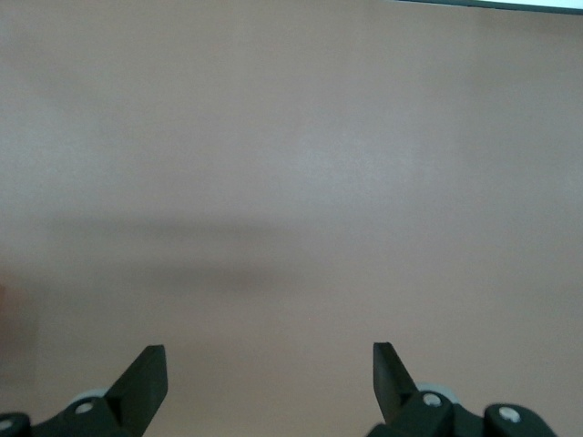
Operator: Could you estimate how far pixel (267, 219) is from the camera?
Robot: 0.604m
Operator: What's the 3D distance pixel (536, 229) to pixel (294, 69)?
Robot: 0.502m
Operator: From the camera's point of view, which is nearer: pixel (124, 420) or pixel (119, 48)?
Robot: pixel (124, 420)
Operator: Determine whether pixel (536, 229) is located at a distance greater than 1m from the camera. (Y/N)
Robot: N
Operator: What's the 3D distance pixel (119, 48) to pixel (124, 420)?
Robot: 0.625m
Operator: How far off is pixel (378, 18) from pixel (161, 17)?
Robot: 0.358m
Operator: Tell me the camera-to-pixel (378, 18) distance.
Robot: 0.579m
